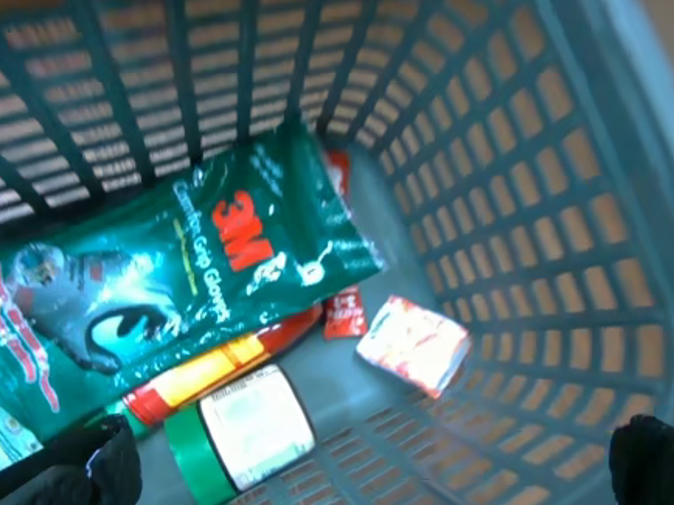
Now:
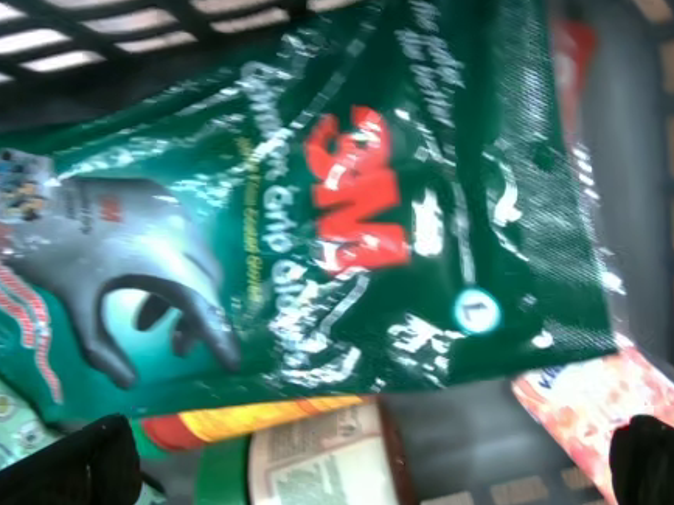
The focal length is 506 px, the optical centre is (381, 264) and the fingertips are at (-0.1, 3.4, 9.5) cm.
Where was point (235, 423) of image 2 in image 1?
[189, 383]
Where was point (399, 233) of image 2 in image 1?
[267, 243]
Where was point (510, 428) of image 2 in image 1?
[365, 382]
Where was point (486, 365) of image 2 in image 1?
[323, 292]
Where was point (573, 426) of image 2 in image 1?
[392, 353]
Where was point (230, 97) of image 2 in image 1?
[168, 200]
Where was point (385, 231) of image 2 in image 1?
[260, 243]
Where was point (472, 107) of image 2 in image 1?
[290, 184]
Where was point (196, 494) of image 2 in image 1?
[172, 440]
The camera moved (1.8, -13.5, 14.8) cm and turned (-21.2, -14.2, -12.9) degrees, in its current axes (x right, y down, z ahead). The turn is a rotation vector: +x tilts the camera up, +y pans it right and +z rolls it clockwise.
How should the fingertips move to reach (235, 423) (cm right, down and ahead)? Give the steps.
In image 1: (189, 383)
Lens distortion: small
With the camera's turn undone = (189, 383) rotated by (21.2, 14.2, 12.9) degrees = (324, 163)
Shift in y = 163 - 423 = -260 px
Pixels from centre = 163 - 264 = -101 px
Depth = (focal length · move down - pixels from centre · move ahead) / shift = (506 · (-13.5) - (-101) · 14.8) / (-260) = (-6831 - (-1494.8)) / (-260) = -5336.2 / (-260) = 20.5 cm
Right of the camera = (x - centre x) · depth / focal length = (235 - 381) · 20.5 / 506 = -5.9 cm
Down from the camera = (y - centre y) · depth / focal length = (423 - 264) · 20.5 / 506 = 6.4 cm
From the fingertips = (right, down, depth) - fingertips = (-5.9, 6.4, 20.5) - (-0.1, 3.4, 9.5) = (-5.8, 3.0, 11.0) cm
Between the fingers? no
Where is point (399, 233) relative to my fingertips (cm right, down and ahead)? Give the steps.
In image 1: (267, 243)
Lens distortion: small
With the camera's turn undone = (267, 243) rotated by (21.2, 14.2, 12.9) degrees = (420, 34)
Shift in y = 34 - 233 = -199 px
Pixels from centre = 34 - 264 = -230 px
Depth = (focal length · move down - pixels from centre · move ahead) / shift = (506 · (-13.5) - (-230) · 14.8) / (-199) = (-6831 - (-3404)) / (-199) = -3427 / (-199) = 17.2 cm
Right of the camera = (x - centre x) · depth / focal length = (399 - 381) · 17.2 / 506 = 0.6 cm
Down from the camera = (y - centre y) · depth / focal length = (233 - 264) · 17.2 / 506 = -1.1 cm
From the fingertips = (right, down, depth) - fingertips = (0.6, -1.1, 17.2) - (-0.1, 3.4, 9.5) = (0.7, -4.5, 7.7) cm
Between the fingers? no
